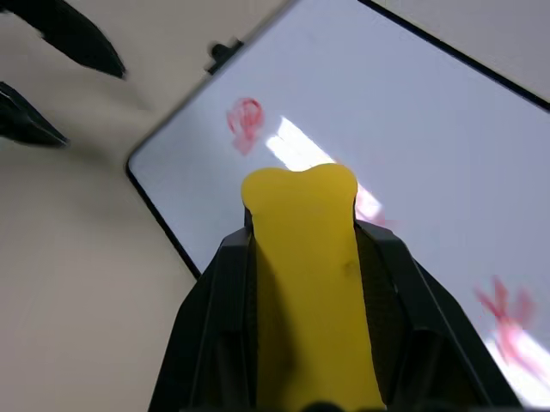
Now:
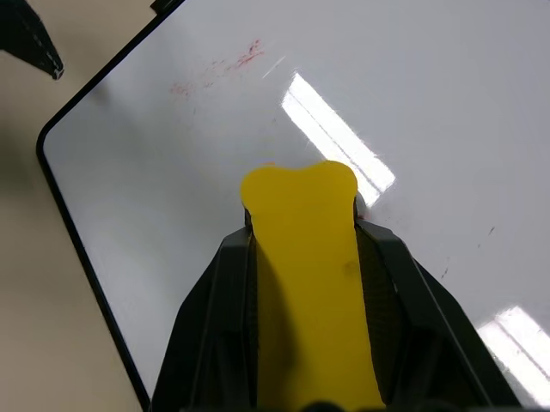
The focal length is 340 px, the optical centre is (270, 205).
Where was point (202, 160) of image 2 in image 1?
[244, 171]
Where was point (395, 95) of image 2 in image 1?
[368, 121]
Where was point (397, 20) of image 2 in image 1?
[365, 75]
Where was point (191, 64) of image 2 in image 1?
[231, 109]
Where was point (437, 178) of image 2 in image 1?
[398, 168]
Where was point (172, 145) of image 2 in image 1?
[222, 162]
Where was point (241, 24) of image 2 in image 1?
[264, 82]
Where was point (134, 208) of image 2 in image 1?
[198, 206]
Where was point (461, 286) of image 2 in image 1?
[418, 230]
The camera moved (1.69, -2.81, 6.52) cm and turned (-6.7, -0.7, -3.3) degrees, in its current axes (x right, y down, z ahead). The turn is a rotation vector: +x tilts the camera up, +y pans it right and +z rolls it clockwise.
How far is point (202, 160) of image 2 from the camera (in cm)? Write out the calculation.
Same point in image 1: (244, 171)
Lens distortion: small
Without the rotation = (244, 171) rotated by (6.7, 0.7, 3.3) degrees = (251, 129)
Shift in x = 251 − 202 = 49 px
Pixels from centre = 251 − 270 = -19 px
Depth = (focal length × move right − pixels from centre × move ahead) ÷ shift = (340 × 1.69 − (-19) × 6.52) ÷ 49 = (574.6 − (-123.88)) ÷ 49 = 698.48 ÷ 49 = 14.3 cm
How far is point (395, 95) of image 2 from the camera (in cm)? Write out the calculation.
Same point in image 1: (368, 121)
Lens distortion: small
Without the rotation = (368, 121) rotated by (6.7, 0.7, 3.3) degrees = (382, 83)
Shift in x = 382 − 395 = -13 px
Pixels from centre = 382 − 270 = 112 px
Depth = (focal length × move right − pixels from centre × move ahead) ÷ shift = (340 × 1.69 − 112 × 6.52) ÷ (-13) = (574.6 − 730.24) ÷ (-13) = -155.64 ÷ (-13) = 12.0 cm
